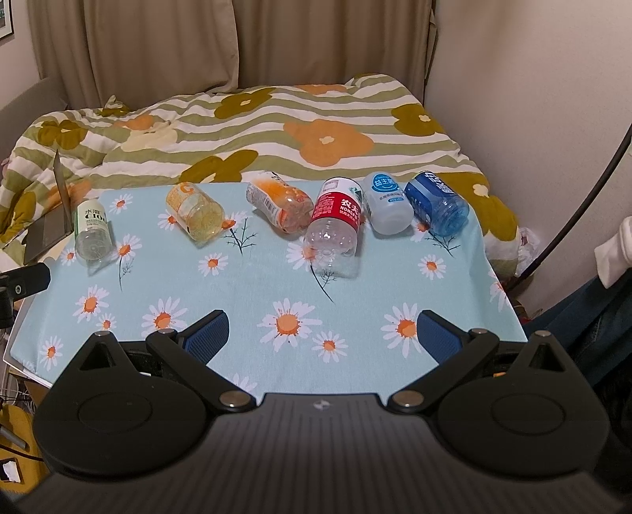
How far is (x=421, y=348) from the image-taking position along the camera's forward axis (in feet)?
0.976

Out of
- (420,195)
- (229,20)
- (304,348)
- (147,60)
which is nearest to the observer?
(304,348)

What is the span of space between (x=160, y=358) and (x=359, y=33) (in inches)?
62.02

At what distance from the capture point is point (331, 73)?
1.334 m

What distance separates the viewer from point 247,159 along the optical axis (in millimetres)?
807

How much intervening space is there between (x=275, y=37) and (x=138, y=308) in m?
1.393

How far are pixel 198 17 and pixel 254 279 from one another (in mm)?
1396

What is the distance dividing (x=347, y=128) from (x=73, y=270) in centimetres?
89.4

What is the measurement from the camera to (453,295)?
343 millimetres

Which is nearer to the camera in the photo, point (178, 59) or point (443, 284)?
point (443, 284)

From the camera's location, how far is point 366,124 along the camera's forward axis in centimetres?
97.9

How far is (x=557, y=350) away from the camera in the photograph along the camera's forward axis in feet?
0.208

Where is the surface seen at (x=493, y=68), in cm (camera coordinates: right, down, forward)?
(57.3, -59.0, 71.7)

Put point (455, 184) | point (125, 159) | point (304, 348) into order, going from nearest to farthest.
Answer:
point (304, 348) → point (455, 184) → point (125, 159)

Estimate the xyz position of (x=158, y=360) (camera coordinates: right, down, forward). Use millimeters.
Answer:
(-48, 34, 73)

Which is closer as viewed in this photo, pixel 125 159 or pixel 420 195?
pixel 420 195

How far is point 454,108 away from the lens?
1.029 meters

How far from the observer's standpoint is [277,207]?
377mm

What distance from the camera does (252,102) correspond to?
1.085 meters

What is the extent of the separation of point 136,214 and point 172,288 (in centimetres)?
19.1

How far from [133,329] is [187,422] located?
32.9cm

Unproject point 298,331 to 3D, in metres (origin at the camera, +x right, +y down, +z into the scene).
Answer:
(-0.024, 0.092, 0.312)
